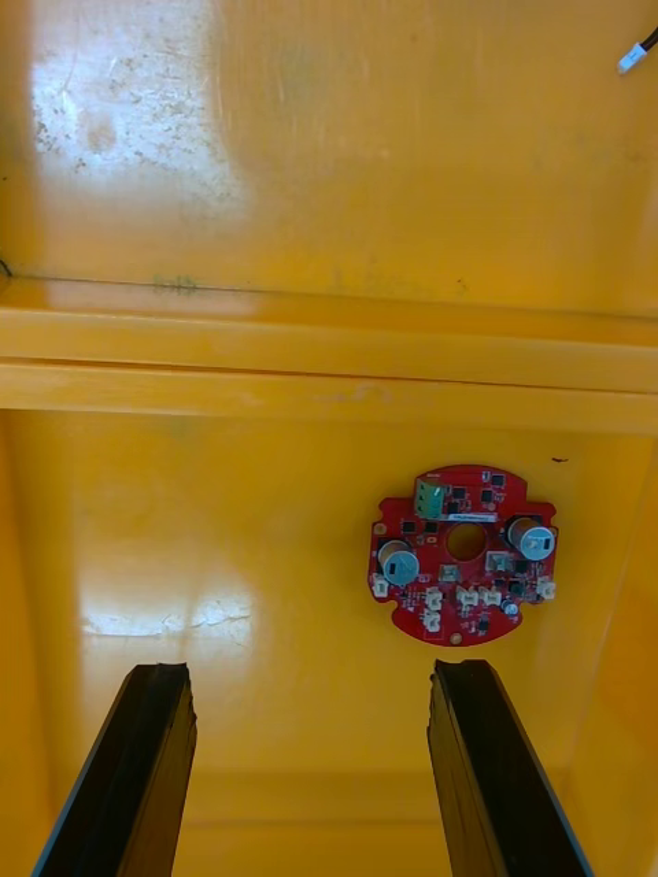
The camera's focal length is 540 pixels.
Tell me if the spare board seen at [465, 552] is wider than 120 mm. (yes/no) no
At what distance from the camera does the spare board seen at [465, 552] appear? Use a full sentence. From the lens, the spare board seen at [465, 552] is about 261 mm away.
